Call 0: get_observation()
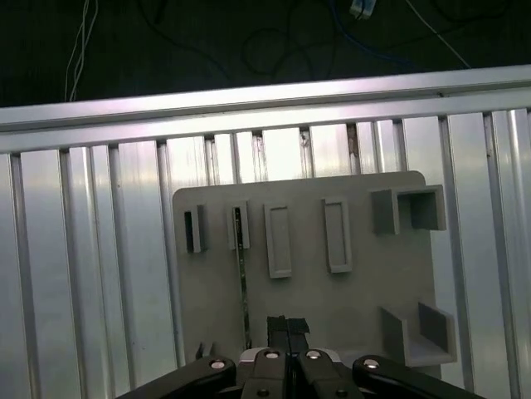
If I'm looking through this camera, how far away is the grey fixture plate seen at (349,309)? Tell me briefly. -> Looks like 266 mm.
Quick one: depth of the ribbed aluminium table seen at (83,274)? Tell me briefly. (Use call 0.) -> Maybe 267 mm.
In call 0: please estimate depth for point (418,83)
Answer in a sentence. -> I'd say 278 mm.
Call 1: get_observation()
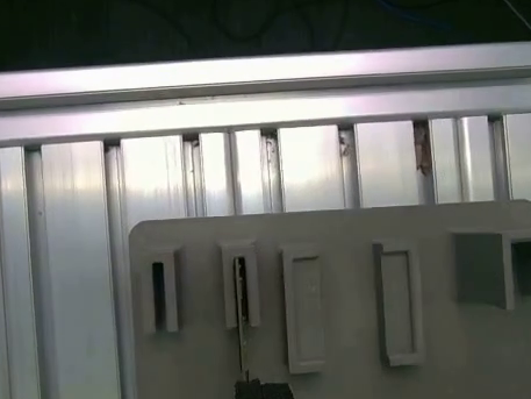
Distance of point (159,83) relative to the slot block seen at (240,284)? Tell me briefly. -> Close to 109 mm.
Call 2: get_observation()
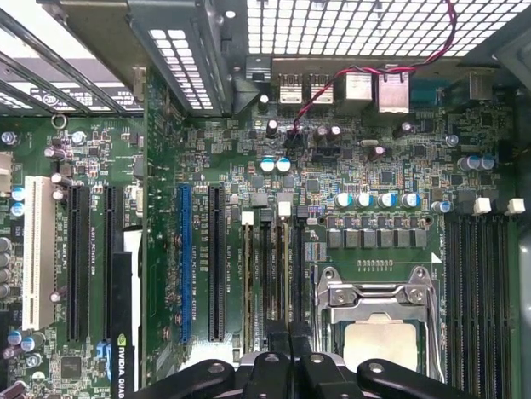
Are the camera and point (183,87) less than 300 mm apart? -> yep
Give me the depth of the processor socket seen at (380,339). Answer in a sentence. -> The depth is 196 mm.
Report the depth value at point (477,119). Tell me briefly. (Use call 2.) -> 212 mm, roughly.
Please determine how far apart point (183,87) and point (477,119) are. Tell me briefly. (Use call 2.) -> approx 180 mm
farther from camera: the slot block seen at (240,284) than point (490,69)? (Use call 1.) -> nope
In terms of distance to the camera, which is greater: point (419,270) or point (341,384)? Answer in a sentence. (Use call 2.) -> Point (419,270) is the more distant one.
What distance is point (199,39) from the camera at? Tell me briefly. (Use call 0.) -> Approximately 1105 mm.
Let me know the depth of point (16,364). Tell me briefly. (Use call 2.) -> Somewhere near 196 mm.
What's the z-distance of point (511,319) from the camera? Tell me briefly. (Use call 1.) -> 238 mm, roughly.
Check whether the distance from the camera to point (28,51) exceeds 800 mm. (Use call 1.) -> yep
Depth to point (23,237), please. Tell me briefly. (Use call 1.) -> 221 mm, roughly.
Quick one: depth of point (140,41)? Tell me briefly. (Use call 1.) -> Maybe 1064 mm.
